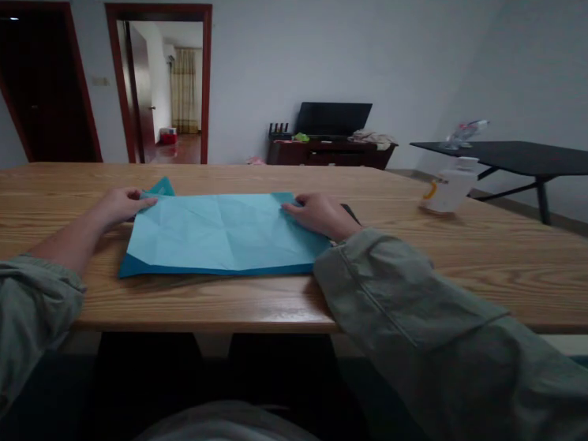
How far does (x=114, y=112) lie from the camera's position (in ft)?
5.835

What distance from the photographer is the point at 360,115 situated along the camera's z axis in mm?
2502

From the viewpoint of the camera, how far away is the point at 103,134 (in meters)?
1.872

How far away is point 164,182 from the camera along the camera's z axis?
19.12 inches

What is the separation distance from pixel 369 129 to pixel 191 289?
8.974ft

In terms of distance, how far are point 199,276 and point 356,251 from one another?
0.636 ft

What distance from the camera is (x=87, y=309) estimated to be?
0.761 feet

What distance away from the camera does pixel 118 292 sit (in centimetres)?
26.2

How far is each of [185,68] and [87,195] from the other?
215.63 inches

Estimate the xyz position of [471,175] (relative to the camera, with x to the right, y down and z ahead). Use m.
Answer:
(0.328, -0.127, 0.629)

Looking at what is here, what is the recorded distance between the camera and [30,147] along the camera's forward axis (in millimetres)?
1703

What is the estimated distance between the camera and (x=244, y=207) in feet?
1.452

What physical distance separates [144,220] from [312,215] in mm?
258

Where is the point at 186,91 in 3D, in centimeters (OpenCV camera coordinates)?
(-210.9, -359.5, 438.5)

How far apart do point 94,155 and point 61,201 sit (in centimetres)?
230.1

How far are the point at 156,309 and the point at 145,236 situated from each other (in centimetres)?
12.9

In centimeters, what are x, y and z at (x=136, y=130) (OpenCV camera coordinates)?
(-160.8, -126.6, 213.7)

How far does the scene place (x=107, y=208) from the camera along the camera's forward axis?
296mm
